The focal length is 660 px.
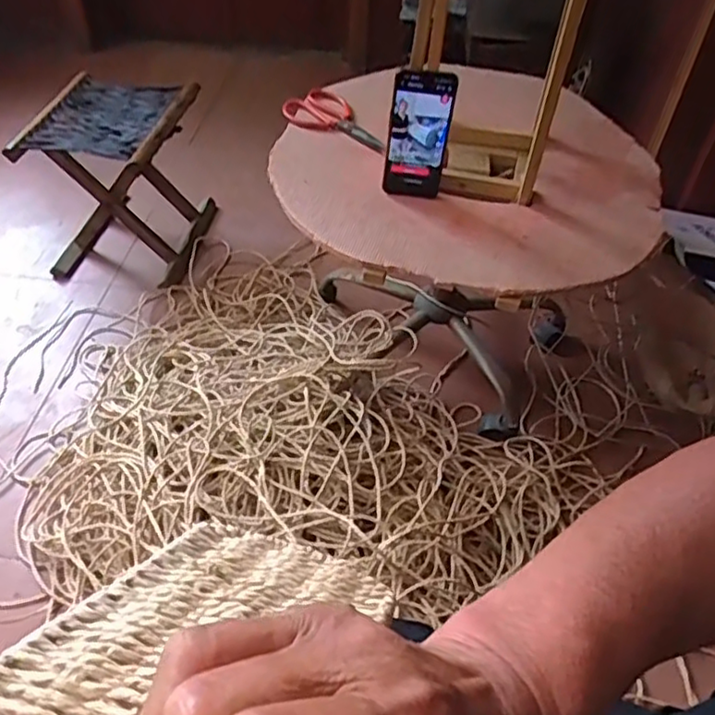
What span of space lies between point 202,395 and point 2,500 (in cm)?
34.0

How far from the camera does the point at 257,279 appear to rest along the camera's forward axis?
4.231 ft

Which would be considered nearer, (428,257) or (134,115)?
(428,257)

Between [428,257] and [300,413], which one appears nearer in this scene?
[428,257]

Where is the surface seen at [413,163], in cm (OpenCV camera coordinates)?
(7.1, -24.7, 83.7)

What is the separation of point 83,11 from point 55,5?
7.4 centimetres

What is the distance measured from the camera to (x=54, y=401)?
1.109 meters

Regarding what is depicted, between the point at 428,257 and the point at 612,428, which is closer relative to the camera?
the point at 428,257

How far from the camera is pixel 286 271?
1.321 meters

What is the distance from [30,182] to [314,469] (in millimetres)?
1061

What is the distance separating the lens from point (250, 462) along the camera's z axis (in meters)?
0.874

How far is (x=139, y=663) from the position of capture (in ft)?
0.769

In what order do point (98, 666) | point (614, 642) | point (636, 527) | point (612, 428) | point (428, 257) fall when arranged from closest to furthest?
point (98, 666) → point (614, 642) → point (636, 527) → point (428, 257) → point (612, 428)

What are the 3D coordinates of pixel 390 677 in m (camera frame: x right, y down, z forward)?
(0.009, 0.085, 0.174)

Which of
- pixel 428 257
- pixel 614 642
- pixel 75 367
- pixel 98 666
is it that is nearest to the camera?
pixel 98 666

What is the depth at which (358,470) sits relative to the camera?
900 mm

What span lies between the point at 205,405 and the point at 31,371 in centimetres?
37.9

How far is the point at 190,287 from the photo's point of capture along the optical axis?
4.208 feet

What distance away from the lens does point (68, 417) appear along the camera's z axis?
3.526 ft

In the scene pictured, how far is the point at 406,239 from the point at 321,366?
261mm

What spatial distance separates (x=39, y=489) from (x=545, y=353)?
2.816ft

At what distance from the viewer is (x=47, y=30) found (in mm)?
1780

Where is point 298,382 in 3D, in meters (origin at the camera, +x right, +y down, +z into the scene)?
(-0.086, 0.037, 0.960)
